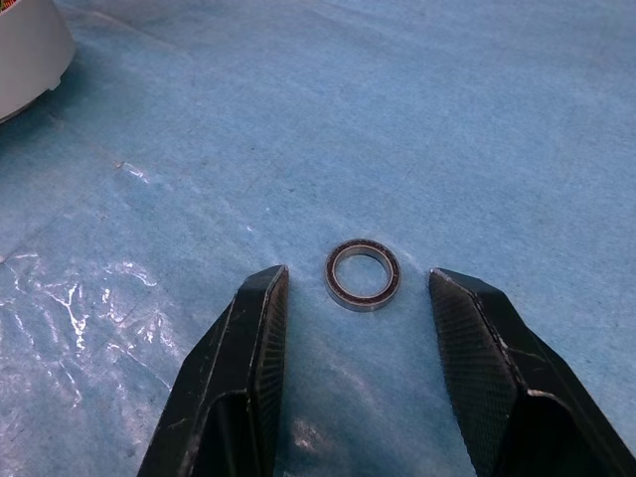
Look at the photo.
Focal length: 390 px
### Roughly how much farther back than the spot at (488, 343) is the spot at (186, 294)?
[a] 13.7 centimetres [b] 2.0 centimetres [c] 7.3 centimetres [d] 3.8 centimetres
[d]

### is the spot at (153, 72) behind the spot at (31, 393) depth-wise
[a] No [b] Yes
[b]

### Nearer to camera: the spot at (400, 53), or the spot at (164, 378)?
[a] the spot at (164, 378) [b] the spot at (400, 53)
[a]

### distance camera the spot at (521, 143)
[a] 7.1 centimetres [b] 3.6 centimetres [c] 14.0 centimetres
[c]

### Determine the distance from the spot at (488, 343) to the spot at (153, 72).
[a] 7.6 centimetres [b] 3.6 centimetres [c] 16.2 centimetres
[c]

